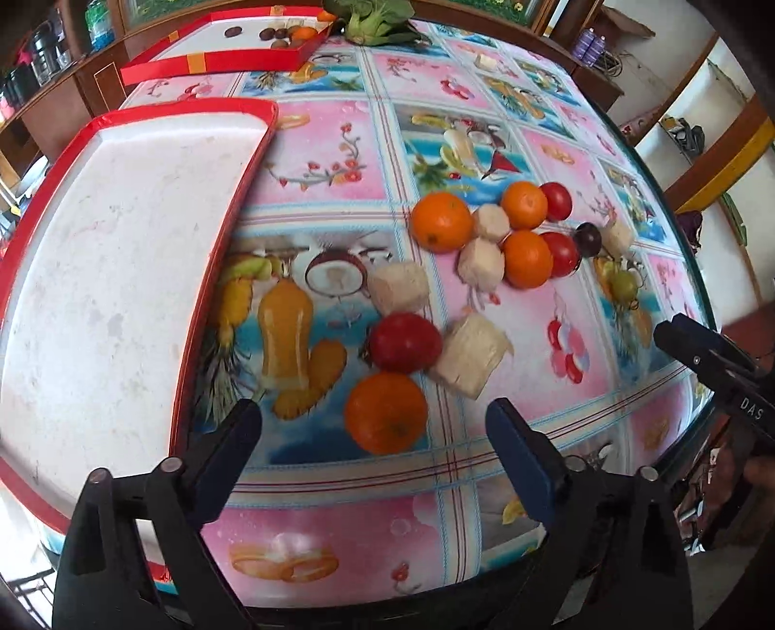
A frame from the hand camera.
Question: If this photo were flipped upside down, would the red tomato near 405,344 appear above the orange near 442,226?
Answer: Yes

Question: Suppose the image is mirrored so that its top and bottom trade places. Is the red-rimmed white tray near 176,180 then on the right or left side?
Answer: Left

